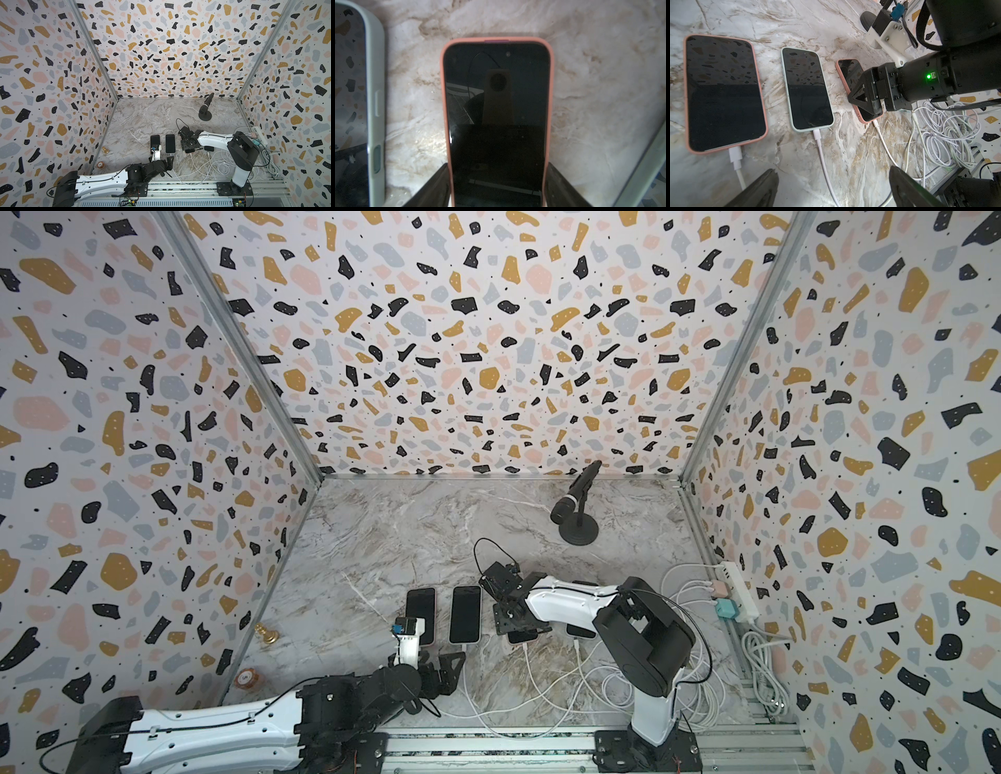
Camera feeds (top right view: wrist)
Prompt: Along the tool's pointing axis, how far past the tip is the salmon phone located at [850, 71]? Report lengths in cm. Reply in plain English.
Response: Looks like 21.1 cm.

Prompt: Distance and direction, both horizontal and vertical, from the gripper's aim to the pale-green-cased phone located at [806, 87]? Report lengths in cm. Reply in plain English.
Response: Move 4.6 cm to the left and 2.6 cm up to align with the pale-green-cased phone located at [806, 87].

Prompt: Distance of the large pink-cased phone located at [724, 91] from the lens? Report lengths in cm. Reply in plain English.
Response: It's 14.4 cm away.

Prompt: Should you shift left or right to be lined up with the large pink-cased phone located at [724, 91]? Reply in plain English.
Response: left

Prompt: what is distance of the pale-green-cased phone located at [806, 87] to the camera
Report lengths in cm. Reply in plain English.
Response: The depth is 20.0 cm.

